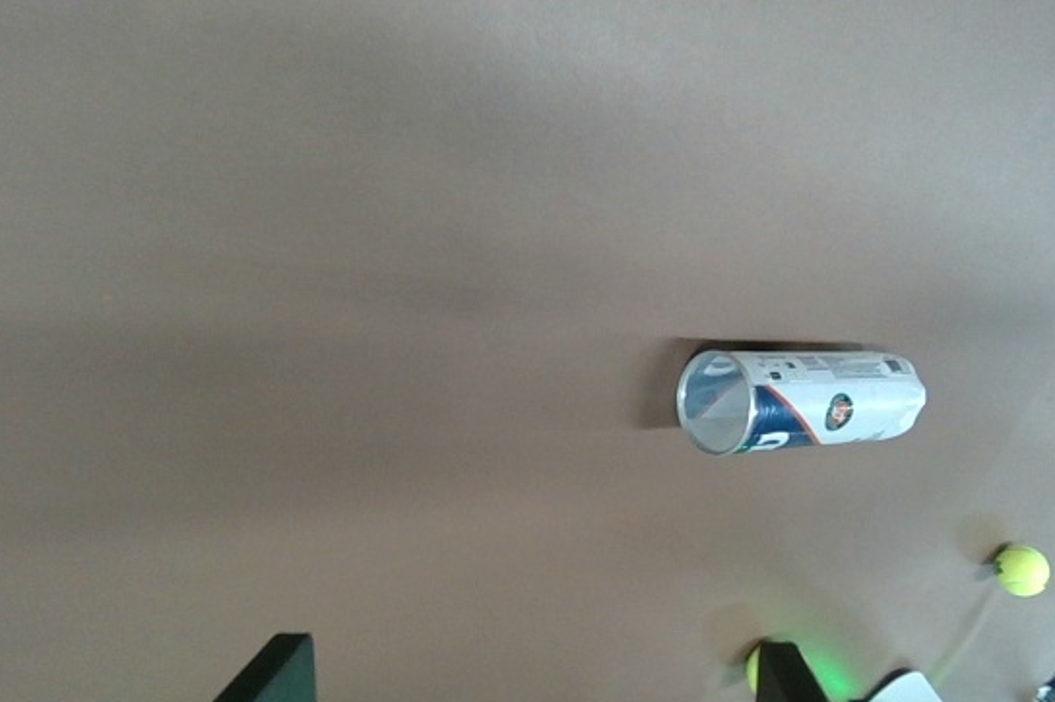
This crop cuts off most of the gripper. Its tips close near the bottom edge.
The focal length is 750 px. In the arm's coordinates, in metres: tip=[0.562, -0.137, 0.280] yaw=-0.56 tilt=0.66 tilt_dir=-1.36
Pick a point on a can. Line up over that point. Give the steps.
Can: at (801, 402)
Going straight down, the gripper lands at: (290, 271)
Offset right in the image ≈ 0.310 m
Offset up in the image ≈ -0.144 m
Image right, in the arm's axes = (cos(yaw), sin(yaw)) = (cos(-0.56), sin(-0.56)) = (0.847, -0.531)
Image up, in the arm's axes = (-sin(yaw), cos(yaw)) = (0.531, 0.847)
Move = offset right × image right + offset up × image up = 0.310 × (0.847, -0.531) + (-0.144) × (0.531, 0.847) = (0.186, -0.287) m
Goal = tip + move = (0.562, -0.137) + (0.186, -0.287) = (0.748, -0.424) m
Length of the move = √(0.186² + (-0.287)²) = 0.342 m
Already lined up (within 0.02 m)? 0.342 ≥ 0.02, so no
